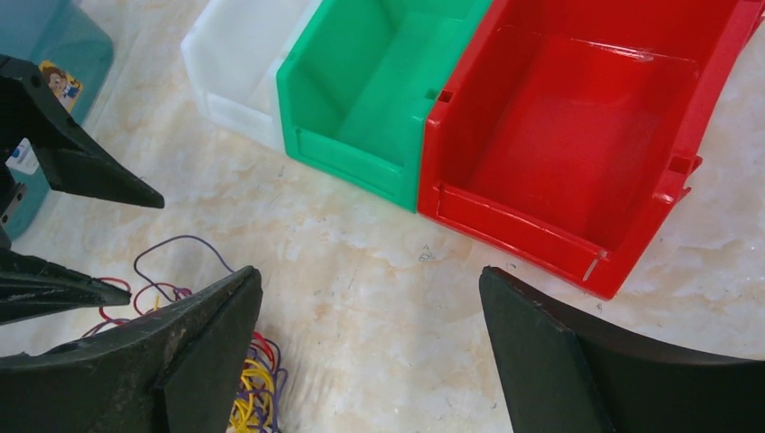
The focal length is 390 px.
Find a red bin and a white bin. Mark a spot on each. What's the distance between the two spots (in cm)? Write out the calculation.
Red bin: at (575, 105), depth ≈ 26.5 cm
White bin: at (245, 32), depth ≈ 35.7 cm
Difference across the image ≈ 27.5 cm
Depth difference = 35.7 - 26.5 = 9.2 cm
Total distance = √(difference across the image² + depth difference²) = √(27.5² + 9.2²) = 29.0 cm
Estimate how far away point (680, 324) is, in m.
0.21
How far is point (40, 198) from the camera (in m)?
0.46
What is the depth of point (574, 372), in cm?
7.9
